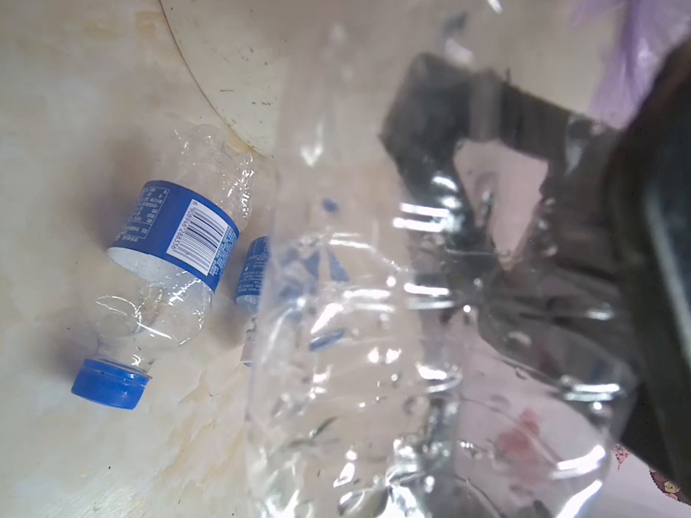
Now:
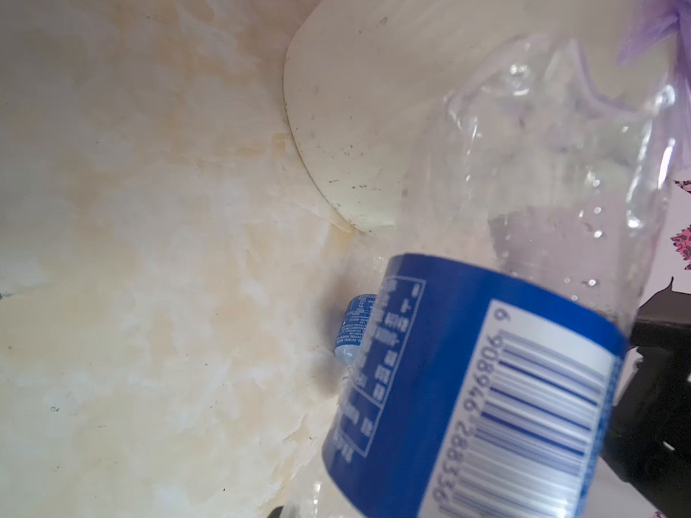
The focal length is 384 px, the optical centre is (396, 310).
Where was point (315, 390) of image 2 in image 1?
[214, 343]
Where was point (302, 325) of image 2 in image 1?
hidden
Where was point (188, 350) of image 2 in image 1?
[38, 312]
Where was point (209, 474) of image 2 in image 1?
[88, 454]
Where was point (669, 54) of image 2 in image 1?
[615, 24]
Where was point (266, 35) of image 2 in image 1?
out of view
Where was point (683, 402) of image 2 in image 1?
moved
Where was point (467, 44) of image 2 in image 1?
out of view
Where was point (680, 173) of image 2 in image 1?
hidden
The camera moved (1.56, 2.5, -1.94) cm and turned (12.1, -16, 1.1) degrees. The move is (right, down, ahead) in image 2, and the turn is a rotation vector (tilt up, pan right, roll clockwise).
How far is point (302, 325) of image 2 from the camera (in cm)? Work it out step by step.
Match in image 1: hidden, so can't triangulate
Estimated depth ≈ 32.1 cm
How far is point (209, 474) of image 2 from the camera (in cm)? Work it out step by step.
Match in image 1: (88, 454)
Lens distortion: small, but non-square pixels can throw off triangulation
Estimated depth ≈ 25.2 cm
